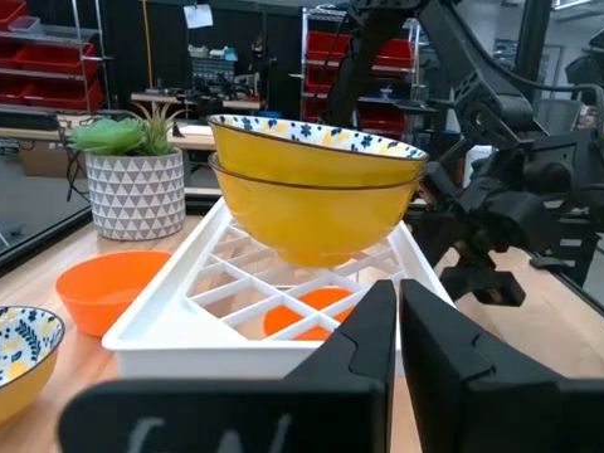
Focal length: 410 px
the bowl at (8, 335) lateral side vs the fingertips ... left
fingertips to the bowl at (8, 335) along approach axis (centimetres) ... 18
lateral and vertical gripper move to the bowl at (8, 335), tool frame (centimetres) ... 30 left / 13 down
